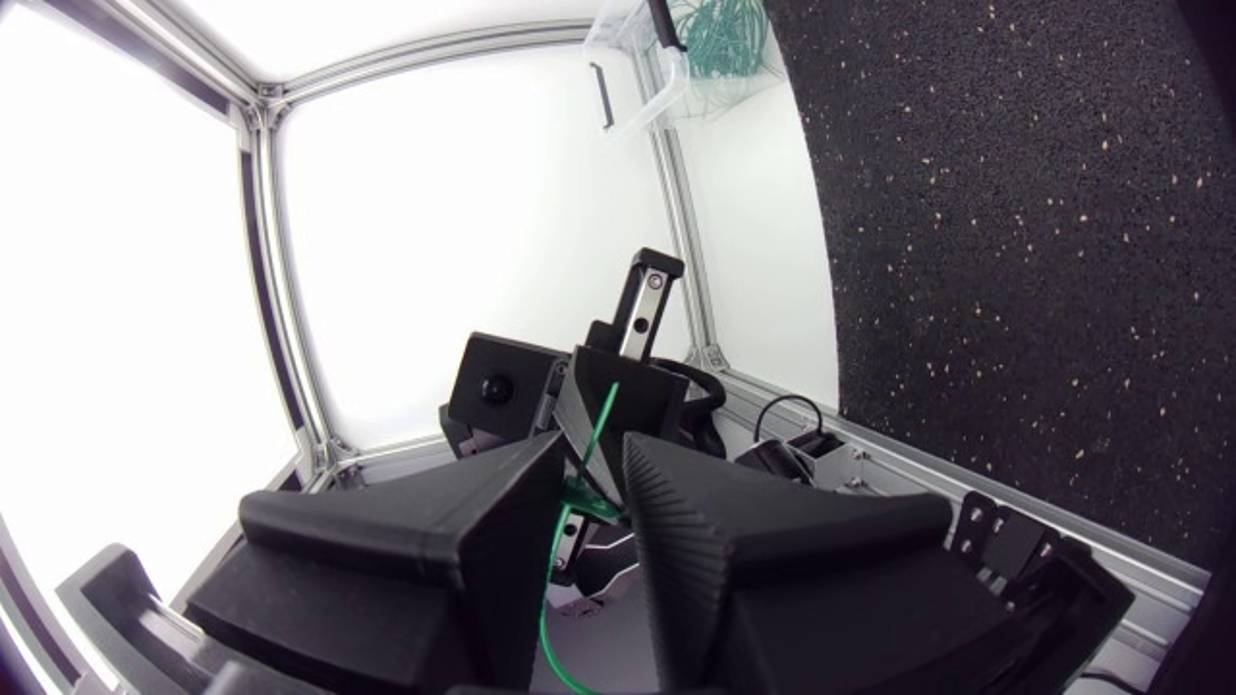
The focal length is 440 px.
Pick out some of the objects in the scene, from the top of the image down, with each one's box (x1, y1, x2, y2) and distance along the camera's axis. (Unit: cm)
1. clear plastic bin: [583, 0, 784, 139]; 72.9 cm
2. green cable bundle: [672, 0, 776, 112]; 43.1 cm

